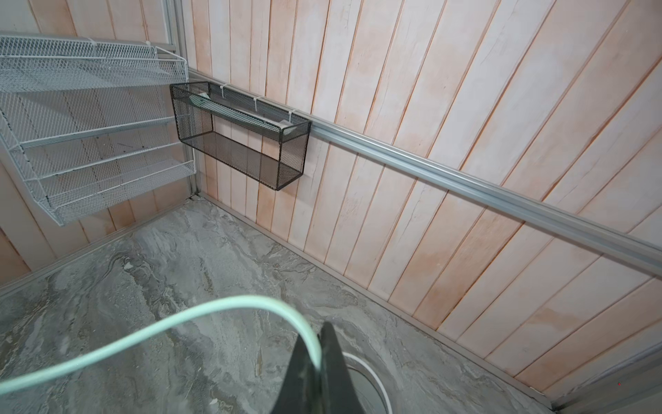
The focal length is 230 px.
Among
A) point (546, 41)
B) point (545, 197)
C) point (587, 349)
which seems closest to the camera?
point (546, 41)

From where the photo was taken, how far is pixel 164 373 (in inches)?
17.18

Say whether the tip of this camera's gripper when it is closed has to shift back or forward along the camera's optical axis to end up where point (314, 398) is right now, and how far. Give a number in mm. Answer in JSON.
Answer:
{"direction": "back", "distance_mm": 34}

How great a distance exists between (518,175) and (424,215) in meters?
0.18

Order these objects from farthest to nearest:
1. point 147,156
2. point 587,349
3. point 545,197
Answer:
point 147,156, point 587,349, point 545,197

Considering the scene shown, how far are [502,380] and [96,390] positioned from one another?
0.84 metres

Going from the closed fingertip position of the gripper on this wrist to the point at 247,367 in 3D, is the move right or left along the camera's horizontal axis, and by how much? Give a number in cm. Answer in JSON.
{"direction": "left", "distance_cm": 13.4}

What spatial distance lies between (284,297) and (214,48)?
0.65 m

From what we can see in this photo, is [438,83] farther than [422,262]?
No

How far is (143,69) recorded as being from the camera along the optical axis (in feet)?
1.77

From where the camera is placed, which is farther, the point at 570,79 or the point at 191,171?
the point at 191,171

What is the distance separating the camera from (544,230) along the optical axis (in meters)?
0.43

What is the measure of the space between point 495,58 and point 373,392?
61.5cm

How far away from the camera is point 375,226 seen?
1.977 feet

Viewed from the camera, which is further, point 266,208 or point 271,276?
point 266,208

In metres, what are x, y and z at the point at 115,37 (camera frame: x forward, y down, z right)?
(0.548, -0.367, -0.470)

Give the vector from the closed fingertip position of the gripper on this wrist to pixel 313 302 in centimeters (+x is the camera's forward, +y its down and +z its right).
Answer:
(51.0, 19.4, -0.2)

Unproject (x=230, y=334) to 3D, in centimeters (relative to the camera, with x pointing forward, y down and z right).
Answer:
(50.9, 27.1, -18.4)

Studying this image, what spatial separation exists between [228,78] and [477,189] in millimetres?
653

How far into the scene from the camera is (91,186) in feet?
1.97

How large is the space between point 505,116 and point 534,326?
432 millimetres

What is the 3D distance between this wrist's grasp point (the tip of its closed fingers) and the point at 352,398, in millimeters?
36

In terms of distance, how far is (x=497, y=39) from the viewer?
36.8cm

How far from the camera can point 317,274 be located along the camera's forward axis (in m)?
0.67

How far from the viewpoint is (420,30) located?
1.348 ft

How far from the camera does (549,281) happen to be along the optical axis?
459 millimetres

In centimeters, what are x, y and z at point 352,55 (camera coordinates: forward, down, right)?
(47.8, -28.5, 7.9)
